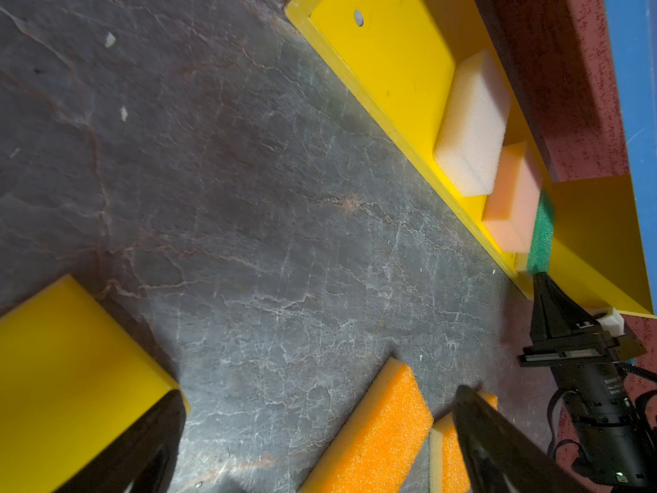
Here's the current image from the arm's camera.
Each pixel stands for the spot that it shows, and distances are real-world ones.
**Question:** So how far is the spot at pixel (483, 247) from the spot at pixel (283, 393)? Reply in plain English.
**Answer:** Straight-line distance, the spot at pixel (483, 247) to the spot at pixel (283, 393): 30.0 centimetres.

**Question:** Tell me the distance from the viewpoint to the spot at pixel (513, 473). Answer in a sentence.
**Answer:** The spot at pixel (513, 473) appears at a camera distance of 6.9 centimetres.

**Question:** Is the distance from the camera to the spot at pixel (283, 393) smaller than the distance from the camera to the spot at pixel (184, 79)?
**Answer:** Nope

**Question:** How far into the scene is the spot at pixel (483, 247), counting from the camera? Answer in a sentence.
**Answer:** From the viewpoint of this photo, the spot at pixel (483, 247) is 35.7 centimetres away.

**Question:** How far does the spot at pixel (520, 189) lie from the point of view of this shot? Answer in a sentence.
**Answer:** From the lens, the spot at pixel (520, 189) is about 31.8 centimetres away.

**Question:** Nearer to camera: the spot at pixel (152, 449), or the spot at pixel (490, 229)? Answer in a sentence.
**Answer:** Of the spot at pixel (152, 449) and the spot at pixel (490, 229), the camera is closer to the spot at pixel (152, 449).

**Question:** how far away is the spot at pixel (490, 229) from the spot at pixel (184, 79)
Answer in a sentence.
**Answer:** The distance from the spot at pixel (184, 79) to the spot at pixel (490, 229) is 32.9 centimetres.

